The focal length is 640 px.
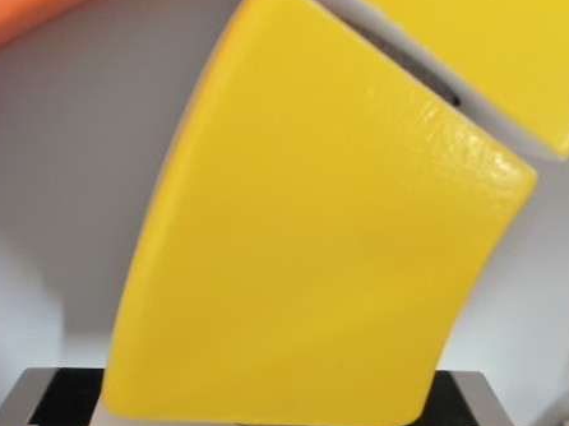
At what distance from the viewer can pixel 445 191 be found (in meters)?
0.073

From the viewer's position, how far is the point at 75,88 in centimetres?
10.5

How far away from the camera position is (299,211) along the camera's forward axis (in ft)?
0.238

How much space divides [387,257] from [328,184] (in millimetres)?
11

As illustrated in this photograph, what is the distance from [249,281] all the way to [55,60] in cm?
5.4

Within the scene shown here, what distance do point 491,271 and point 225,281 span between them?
0.060 metres

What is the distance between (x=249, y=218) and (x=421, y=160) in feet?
0.066

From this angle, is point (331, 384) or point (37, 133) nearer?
point (331, 384)

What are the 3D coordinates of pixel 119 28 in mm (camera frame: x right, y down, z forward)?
(-26, -29, 102)

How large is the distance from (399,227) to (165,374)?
3.3cm

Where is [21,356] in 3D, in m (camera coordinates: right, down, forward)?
(-0.048, 0.026, 0.119)

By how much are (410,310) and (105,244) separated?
0.059 m

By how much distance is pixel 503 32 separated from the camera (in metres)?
0.069

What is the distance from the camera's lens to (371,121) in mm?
70

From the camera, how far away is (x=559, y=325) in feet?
0.393

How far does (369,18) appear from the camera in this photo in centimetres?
7.0

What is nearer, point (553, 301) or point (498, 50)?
point (498, 50)

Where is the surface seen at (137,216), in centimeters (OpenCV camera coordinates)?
(-2.6, 0.1, 11.2)

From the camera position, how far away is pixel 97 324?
0.118m

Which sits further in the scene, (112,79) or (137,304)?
(112,79)

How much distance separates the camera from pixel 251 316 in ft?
0.252
